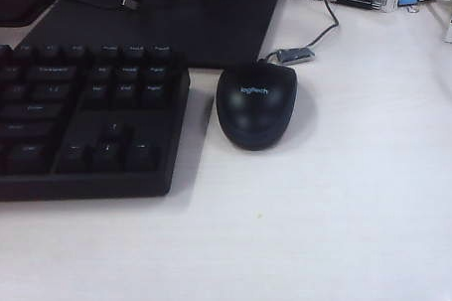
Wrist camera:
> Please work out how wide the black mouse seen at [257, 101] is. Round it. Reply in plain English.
It measures about 6 centimeters.
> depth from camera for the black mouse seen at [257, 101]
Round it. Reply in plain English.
Approximately 33 centimeters.
